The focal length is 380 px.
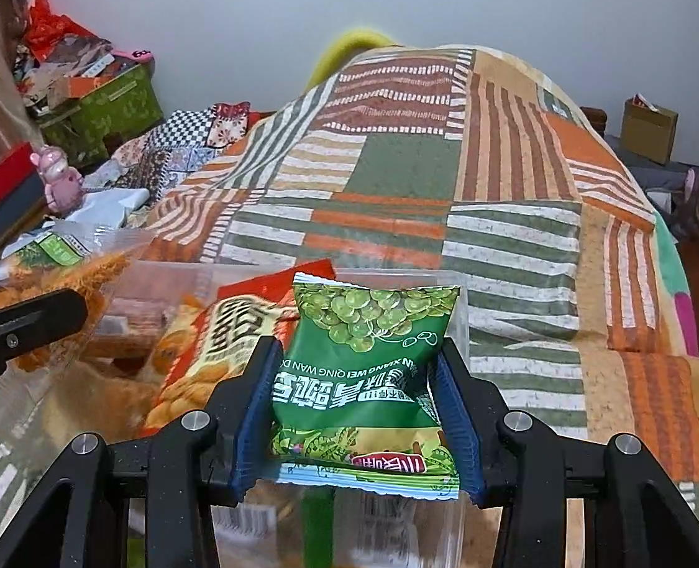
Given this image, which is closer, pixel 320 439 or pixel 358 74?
pixel 320 439

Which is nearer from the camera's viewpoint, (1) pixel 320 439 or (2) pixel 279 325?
(1) pixel 320 439

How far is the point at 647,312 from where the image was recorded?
0.876ft

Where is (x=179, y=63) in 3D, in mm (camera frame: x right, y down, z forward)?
(-782, -984, 1413)

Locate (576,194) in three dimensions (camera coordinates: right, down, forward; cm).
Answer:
(22.0, -8.3, 31.9)

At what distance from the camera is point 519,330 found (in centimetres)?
27.2

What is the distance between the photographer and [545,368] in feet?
0.724

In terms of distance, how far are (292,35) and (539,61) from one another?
37.84 inches

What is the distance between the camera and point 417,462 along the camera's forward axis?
0.087 meters

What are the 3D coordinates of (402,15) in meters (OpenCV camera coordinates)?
(0.191, -0.965, 1.134)

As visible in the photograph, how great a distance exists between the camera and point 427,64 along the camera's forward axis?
48.9 cm

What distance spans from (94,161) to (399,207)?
4.983 feet

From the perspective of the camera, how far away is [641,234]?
0.306 meters

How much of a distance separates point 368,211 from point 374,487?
0.935ft

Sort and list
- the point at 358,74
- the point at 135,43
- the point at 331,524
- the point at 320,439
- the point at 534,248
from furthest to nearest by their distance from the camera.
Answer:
the point at 135,43 > the point at 358,74 > the point at 534,248 > the point at 331,524 > the point at 320,439

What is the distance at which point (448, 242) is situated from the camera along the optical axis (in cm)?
30.8

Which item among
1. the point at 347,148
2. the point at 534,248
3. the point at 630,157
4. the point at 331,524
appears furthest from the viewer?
the point at 630,157

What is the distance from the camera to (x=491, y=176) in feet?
1.181

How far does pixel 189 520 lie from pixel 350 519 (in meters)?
0.120

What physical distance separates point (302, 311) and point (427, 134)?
1.180ft

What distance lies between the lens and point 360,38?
3.987 feet

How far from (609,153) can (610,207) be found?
7.09 inches
